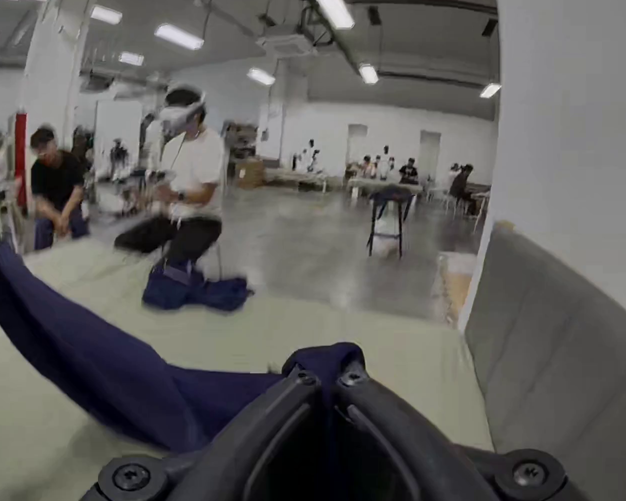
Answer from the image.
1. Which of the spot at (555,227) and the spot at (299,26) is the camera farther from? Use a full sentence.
Comparing the spot at (555,227) with the spot at (299,26), the object at greater depth is the spot at (299,26).
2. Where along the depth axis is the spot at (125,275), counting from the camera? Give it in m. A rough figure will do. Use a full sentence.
From the viewpoint of this photo, the spot at (125,275) is 1.0m away.
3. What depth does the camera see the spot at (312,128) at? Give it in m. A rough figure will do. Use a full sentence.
The spot at (312,128) sits 8.4m from the camera.
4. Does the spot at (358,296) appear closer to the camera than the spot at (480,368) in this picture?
No
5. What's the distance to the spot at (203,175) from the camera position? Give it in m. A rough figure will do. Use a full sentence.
The camera is separated from the spot at (203,175) by 1.4m.
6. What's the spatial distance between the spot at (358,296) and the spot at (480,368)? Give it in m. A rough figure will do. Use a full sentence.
The direct distance between the spot at (358,296) and the spot at (480,368) works out to 1.5m.
